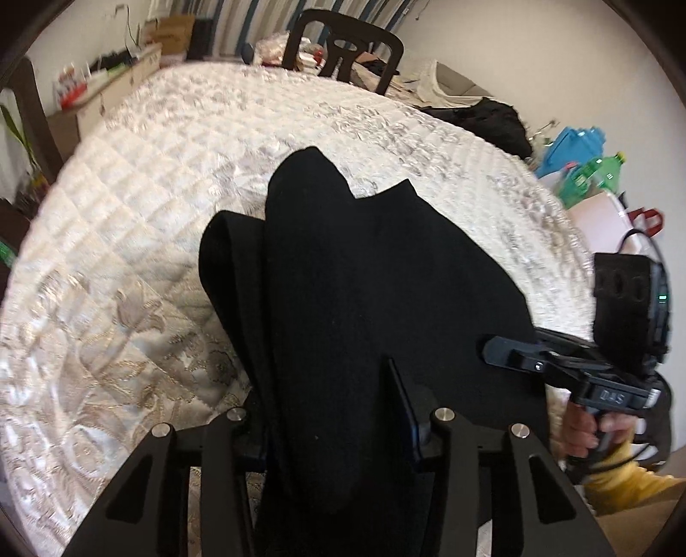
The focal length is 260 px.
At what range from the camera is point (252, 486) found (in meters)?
0.091

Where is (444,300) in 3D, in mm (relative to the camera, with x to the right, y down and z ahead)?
(73, 4, 171)

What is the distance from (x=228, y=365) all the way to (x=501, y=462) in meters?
0.121

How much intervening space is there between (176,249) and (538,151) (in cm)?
108.4

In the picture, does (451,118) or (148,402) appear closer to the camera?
(148,402)

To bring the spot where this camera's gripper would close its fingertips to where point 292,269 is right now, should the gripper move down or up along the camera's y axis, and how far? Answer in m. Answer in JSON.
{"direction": "up", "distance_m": 0.045}

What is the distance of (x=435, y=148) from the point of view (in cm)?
37.0

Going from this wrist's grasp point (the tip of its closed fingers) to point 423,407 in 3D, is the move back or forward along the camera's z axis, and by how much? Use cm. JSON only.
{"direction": "back", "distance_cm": 4.9}

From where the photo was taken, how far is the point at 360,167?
0.798 feet

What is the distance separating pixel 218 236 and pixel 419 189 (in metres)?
0.237

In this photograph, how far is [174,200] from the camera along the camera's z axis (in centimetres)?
14.7

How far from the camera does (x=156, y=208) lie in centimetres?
13.9

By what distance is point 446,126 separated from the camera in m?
0.488

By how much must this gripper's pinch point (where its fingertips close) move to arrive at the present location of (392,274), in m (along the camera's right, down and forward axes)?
(0.034, -0.048, 0.035)

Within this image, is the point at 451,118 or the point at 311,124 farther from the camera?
the point at 451,118

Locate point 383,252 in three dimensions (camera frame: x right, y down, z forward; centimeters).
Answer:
(3.0, -2.8, 17.2)

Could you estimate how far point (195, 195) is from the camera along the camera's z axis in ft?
0.509

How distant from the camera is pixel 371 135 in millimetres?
300

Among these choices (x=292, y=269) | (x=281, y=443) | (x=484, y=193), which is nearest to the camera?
(x=281, y=443)

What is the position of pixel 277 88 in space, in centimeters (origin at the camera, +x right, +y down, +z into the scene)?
(-8.9, -30.3, 29.2)

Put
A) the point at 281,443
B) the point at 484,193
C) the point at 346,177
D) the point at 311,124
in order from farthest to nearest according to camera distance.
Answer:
the point at 484,193 > the point at 311,124 > the point at 346,177 > the point at 281,443

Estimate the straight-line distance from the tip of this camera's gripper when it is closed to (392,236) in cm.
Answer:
10.1

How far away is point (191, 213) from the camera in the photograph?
0.148m

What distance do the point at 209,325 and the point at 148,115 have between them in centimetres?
25.5

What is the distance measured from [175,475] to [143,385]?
6.2 centimetres

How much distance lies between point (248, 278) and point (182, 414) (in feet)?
0.234

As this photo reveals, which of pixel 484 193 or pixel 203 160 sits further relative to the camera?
pixel 484 193
